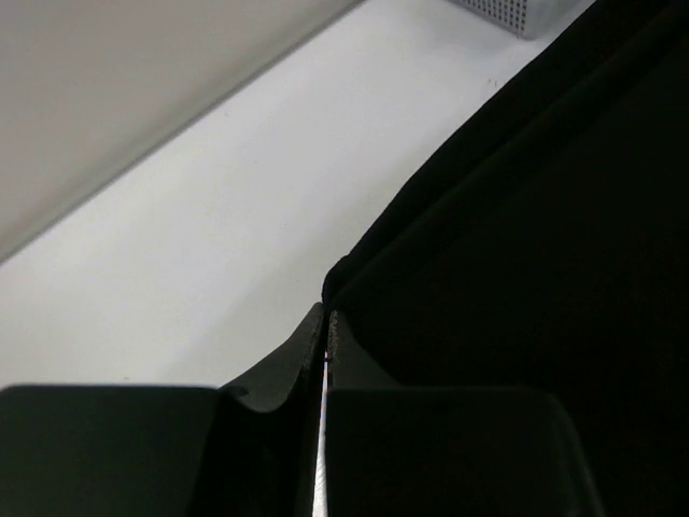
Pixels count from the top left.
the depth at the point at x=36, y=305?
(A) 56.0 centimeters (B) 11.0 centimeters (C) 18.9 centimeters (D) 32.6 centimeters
A
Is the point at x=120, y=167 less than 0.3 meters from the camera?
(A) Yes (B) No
B
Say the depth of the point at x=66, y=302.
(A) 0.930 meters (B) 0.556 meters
B
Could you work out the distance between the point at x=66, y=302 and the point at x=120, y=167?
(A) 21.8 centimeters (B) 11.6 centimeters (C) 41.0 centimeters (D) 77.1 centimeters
A
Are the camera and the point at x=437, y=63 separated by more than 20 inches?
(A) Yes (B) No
A
